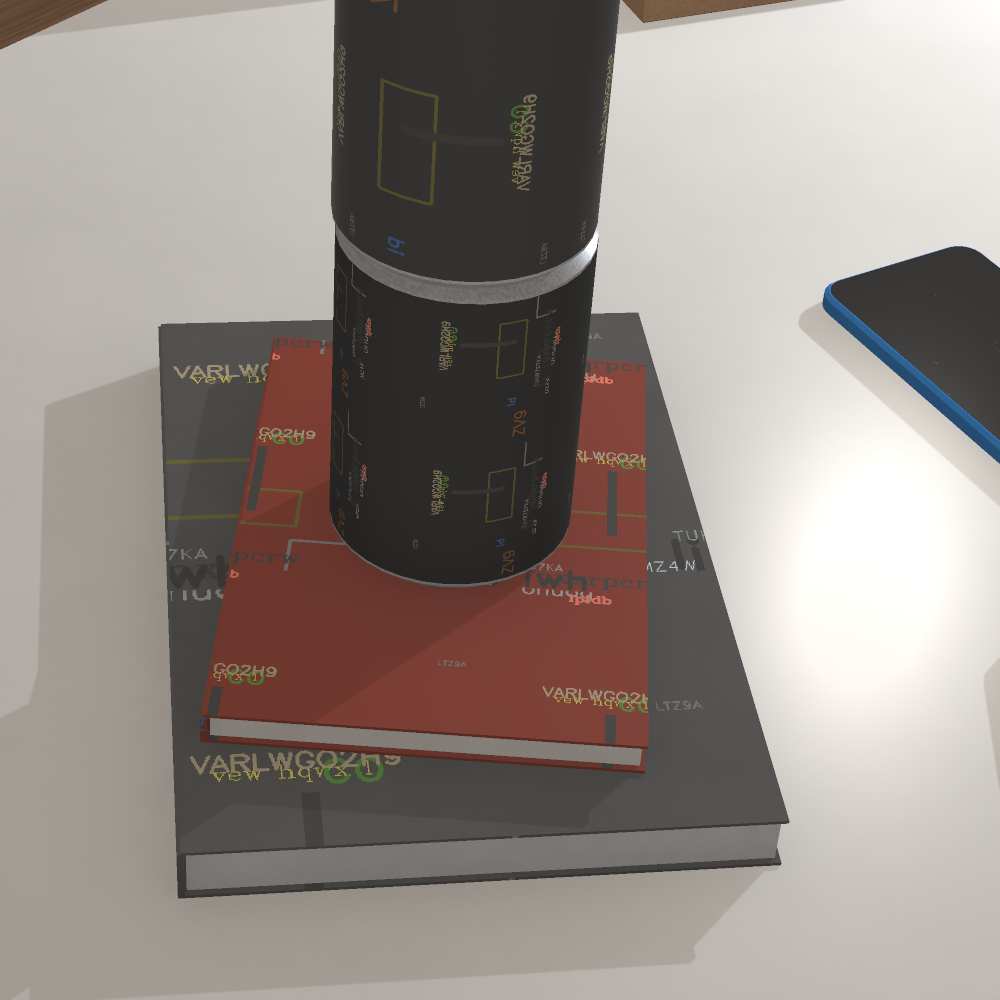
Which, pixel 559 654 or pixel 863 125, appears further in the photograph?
pixel 863 125

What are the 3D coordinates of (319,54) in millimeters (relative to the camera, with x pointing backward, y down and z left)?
(-1032, -188, 76)

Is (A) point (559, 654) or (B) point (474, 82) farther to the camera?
(A) point (559, 654)

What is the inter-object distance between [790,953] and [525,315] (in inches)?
7.38

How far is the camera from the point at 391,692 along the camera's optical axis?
692mm

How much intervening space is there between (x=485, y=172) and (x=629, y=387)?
0.195m

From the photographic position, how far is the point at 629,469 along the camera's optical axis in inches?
30.63

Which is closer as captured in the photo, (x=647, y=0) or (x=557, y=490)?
(x=557, y=490)

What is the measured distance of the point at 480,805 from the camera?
0.675 metres

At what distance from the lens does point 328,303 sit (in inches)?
35.03

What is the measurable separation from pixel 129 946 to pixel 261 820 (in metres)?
0.048

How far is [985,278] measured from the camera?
2.998 ft

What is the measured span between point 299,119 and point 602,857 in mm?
415

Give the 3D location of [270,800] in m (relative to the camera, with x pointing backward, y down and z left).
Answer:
(-0.672, 0.082, 0.063)

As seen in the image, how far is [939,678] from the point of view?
2.470ft

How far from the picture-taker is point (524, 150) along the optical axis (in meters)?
0.627

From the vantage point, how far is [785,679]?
29.46 inches

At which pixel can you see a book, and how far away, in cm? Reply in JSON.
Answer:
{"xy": [426, 647], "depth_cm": 70.8}
